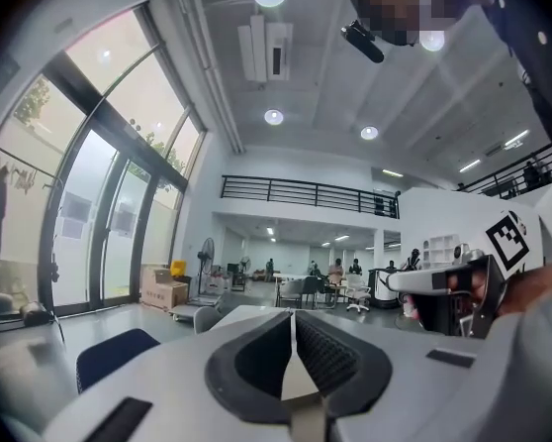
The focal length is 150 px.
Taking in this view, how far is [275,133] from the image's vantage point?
16.402 ft

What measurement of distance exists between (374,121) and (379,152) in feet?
4.143

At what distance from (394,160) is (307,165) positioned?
3.598 metres

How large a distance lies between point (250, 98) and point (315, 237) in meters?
5.536

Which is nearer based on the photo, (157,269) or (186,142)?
(157,269)

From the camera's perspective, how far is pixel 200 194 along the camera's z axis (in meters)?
3.704

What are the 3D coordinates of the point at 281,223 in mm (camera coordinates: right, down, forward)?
(184, 83, 5115)

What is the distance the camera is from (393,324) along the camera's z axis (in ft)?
6.120

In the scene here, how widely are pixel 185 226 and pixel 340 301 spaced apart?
184.94 inches

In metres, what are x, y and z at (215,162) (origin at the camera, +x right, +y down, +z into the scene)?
(-1.815, -1.763, 4.233)

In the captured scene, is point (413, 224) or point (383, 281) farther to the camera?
point (413, 224)

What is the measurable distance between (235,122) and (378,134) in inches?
200.53

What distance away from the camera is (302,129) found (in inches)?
196.76

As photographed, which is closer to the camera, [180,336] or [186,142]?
[180,336]

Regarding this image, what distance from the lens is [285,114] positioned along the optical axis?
443.7cm

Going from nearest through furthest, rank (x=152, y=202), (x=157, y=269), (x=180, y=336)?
(x=180, y=336), (x=157, y=269), (x=152, y=202)

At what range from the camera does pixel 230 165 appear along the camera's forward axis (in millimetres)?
5026

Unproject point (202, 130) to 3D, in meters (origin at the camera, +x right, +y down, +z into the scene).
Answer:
(-2.146, -2.633, 3.848)

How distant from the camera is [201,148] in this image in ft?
12.402

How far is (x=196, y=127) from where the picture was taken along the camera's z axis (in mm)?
3596

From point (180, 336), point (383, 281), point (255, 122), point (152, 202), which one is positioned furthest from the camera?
point (255, 122)

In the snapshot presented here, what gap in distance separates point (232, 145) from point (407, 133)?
20.337 feet

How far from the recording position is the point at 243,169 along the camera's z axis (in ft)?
16.198
